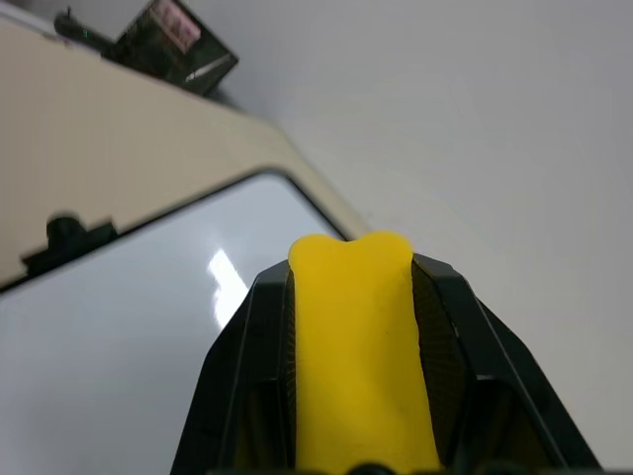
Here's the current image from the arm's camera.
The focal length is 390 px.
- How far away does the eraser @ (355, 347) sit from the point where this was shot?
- around 8.4 cm
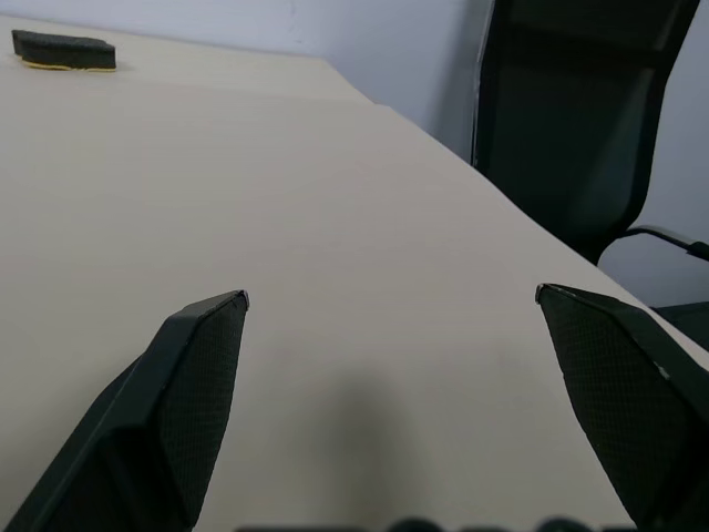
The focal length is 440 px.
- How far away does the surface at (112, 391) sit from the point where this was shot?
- around 6.5 cm
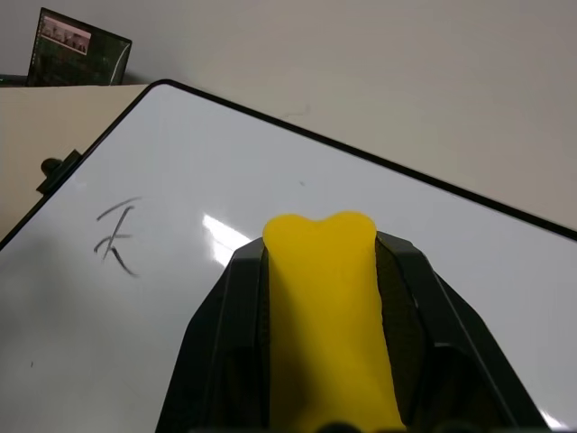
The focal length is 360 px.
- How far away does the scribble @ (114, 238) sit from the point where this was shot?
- around 17.8 cm
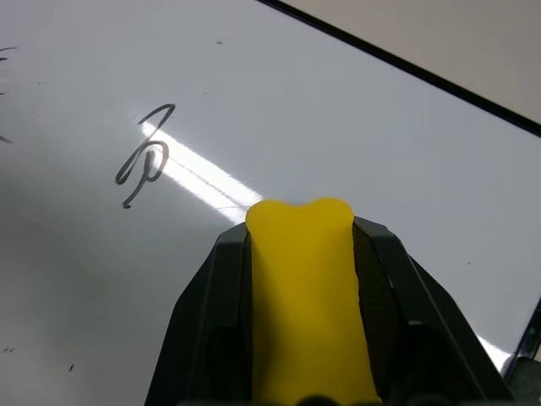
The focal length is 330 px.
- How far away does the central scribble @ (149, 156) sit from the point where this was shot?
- around 12.3 cm
